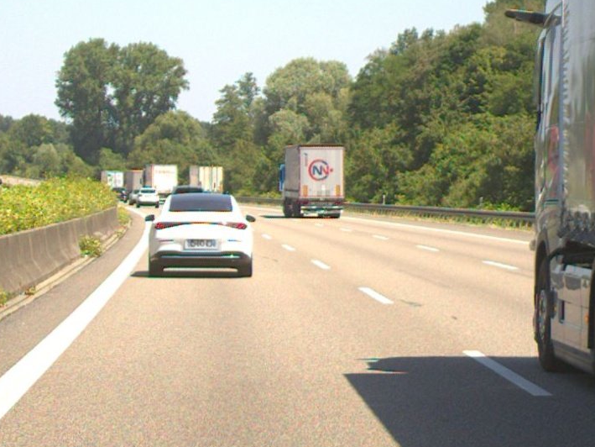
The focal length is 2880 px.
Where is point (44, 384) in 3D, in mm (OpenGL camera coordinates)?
(-1890, -1195, -21477)

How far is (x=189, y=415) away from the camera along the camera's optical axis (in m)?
18.9

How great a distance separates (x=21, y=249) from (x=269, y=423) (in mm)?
21319

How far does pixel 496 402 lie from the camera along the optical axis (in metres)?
20.4

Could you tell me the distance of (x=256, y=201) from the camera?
47.9 meters

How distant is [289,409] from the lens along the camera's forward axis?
19.6 m

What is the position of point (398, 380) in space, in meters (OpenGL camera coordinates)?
(0.79, -1.22, -22.65)

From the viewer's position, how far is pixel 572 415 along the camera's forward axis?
62.9 ft

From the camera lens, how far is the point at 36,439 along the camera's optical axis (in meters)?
17.0

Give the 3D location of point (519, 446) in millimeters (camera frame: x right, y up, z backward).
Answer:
(1298, -1297, -16869)

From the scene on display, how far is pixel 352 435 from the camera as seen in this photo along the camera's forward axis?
17494 mm

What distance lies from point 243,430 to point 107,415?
1336 millimetres

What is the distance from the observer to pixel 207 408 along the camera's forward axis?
64.1ft

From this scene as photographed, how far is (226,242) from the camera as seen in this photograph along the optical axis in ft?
156
